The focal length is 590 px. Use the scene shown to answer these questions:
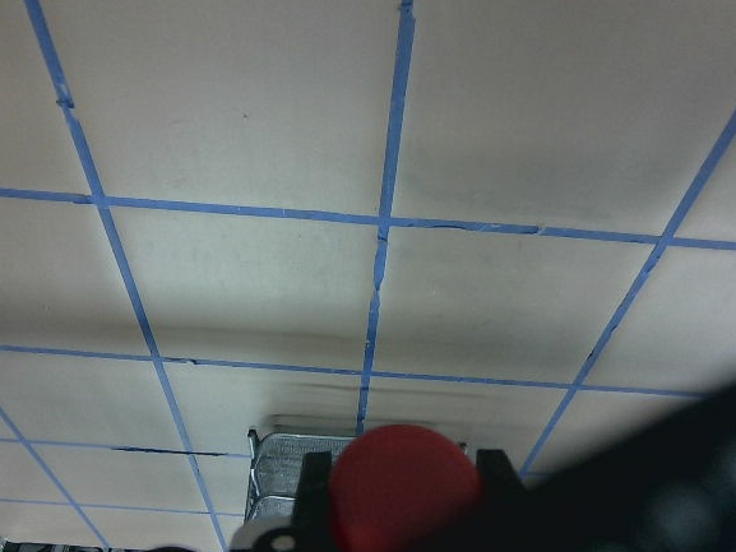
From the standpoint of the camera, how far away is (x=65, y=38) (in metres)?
0.39

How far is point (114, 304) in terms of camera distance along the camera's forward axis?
1.958 ft

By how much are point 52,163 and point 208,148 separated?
0.13 m

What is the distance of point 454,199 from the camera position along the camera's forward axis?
48.2 cm

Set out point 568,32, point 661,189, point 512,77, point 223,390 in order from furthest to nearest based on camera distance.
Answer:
point 223,390
point 661,189
point 512,77
point 568,32

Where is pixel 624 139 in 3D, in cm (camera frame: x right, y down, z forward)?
(18.7, -10.0, 43.4)

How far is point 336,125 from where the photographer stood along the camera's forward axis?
0.43 m

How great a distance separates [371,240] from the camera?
1.699 feet

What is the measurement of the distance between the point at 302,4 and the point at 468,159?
0.17 metres

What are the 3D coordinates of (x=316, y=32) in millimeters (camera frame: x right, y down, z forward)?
(-33, -157, 380)

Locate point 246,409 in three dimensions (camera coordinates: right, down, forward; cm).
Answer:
(-15.4, 17.0, 75.0)

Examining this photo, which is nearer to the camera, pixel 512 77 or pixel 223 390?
pixel 512 77

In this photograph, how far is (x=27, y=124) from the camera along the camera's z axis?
17.23 inches

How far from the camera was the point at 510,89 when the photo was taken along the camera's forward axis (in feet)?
1.33

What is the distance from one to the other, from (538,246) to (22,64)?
1.385 ft

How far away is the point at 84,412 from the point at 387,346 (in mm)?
428

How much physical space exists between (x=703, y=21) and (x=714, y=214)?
17.5 centimetres

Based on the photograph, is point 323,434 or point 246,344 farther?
point 323,434

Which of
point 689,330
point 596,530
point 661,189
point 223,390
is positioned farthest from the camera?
point 223,390

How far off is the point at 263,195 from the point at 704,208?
1.171ft

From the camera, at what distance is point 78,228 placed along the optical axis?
1.702ft

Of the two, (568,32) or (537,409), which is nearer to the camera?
(568,32)

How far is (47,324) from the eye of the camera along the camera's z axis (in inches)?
24.66
